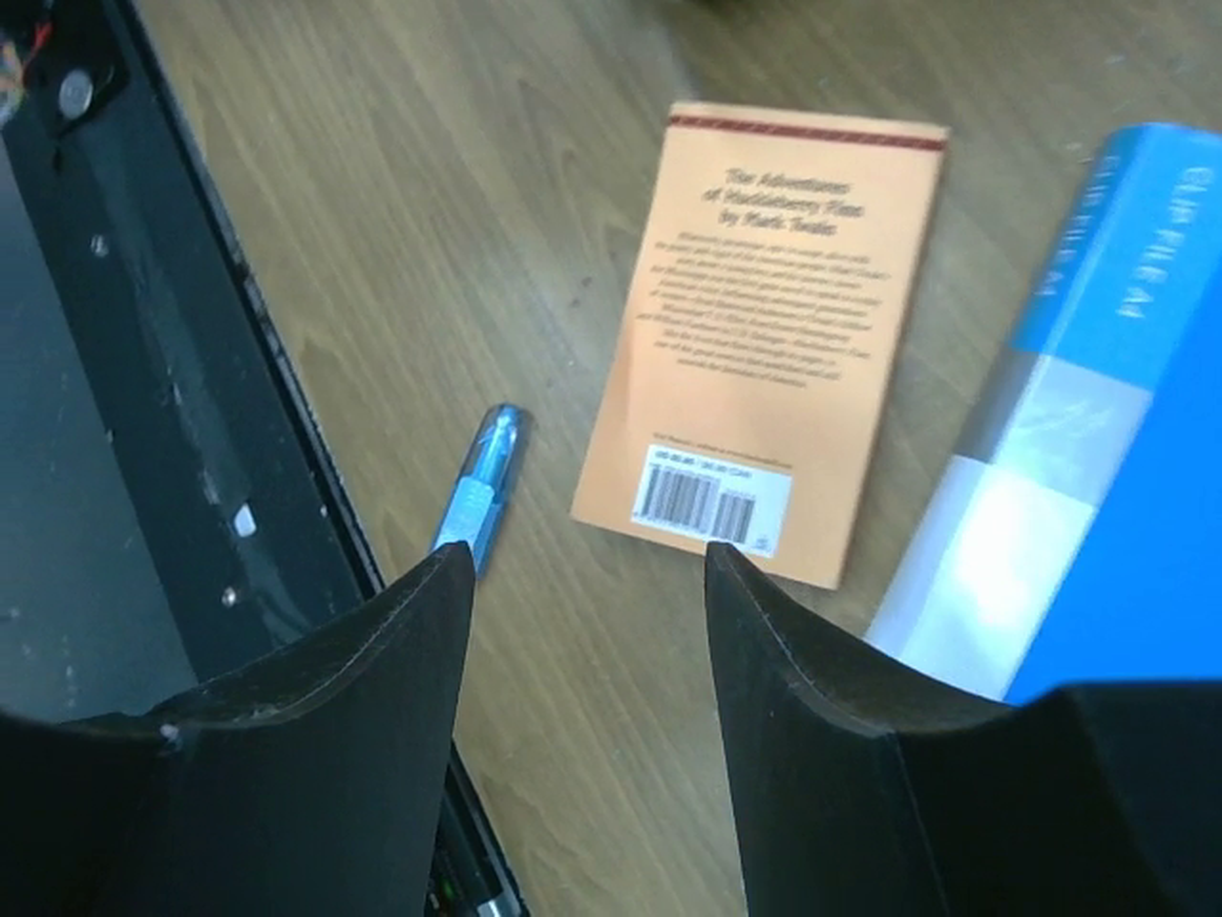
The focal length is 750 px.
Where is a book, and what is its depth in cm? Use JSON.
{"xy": [736, 425], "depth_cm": 29.1}
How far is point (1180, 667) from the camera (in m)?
0.242
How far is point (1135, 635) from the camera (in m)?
0.246
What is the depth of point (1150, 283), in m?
0.247
